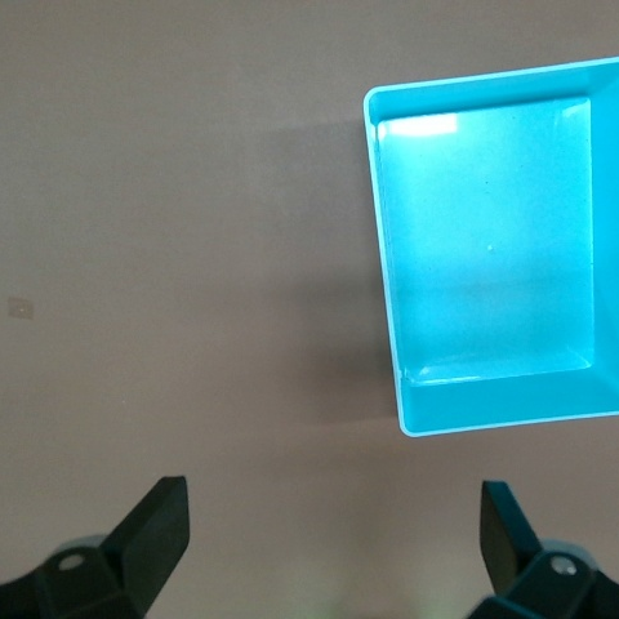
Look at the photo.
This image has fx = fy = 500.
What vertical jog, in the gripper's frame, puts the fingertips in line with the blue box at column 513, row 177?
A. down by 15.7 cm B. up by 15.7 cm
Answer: B
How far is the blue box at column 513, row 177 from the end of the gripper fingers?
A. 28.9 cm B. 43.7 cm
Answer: B
